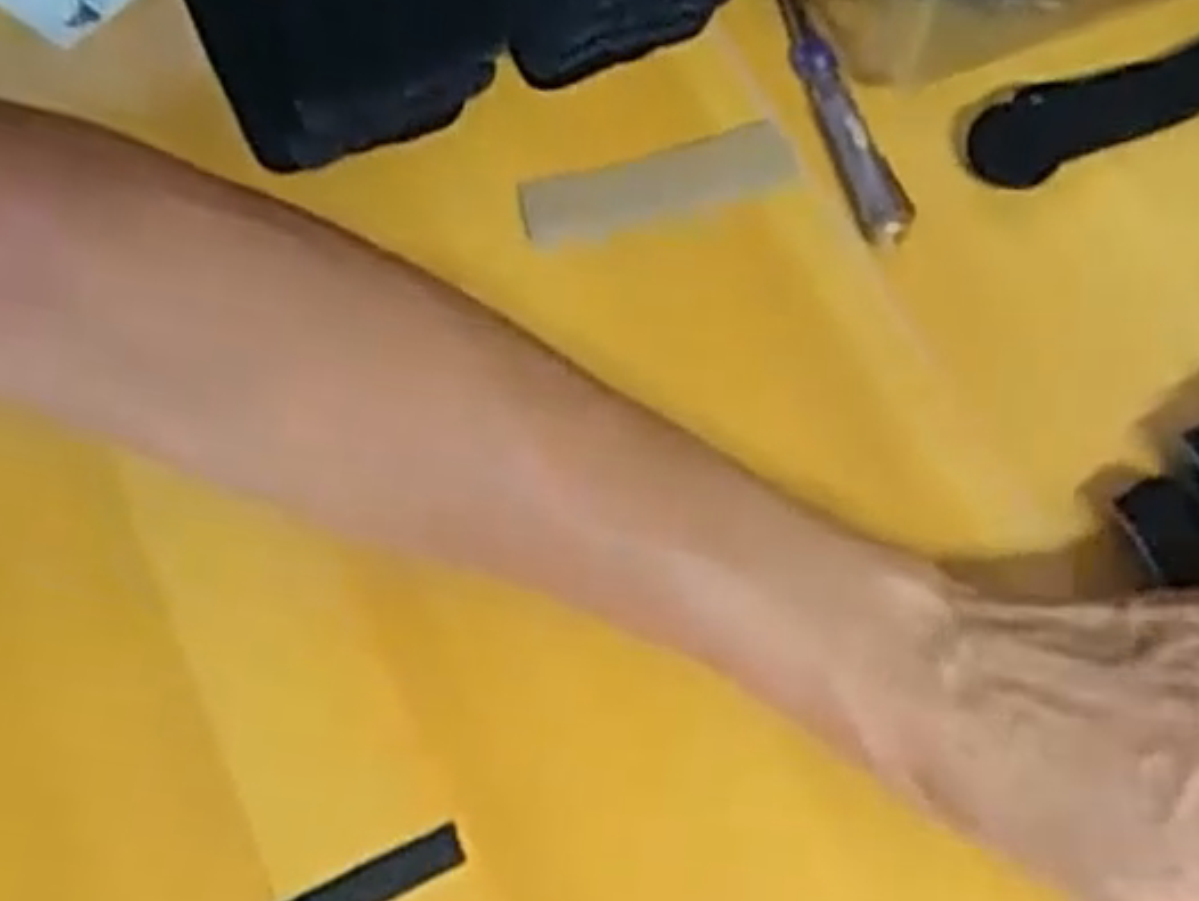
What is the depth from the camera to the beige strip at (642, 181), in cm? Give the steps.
Edges: (521, 225), (796, 153)
True size across the line of sight ≈ 8.9 cm
Apparent size = √((796 - 521)² + (225 - 153)²) = 284 px
Focal length ≈ 1510 px
Depth = focal length · true size / apparent size = 1510 · 8.9 / 284 = 47.3 cm
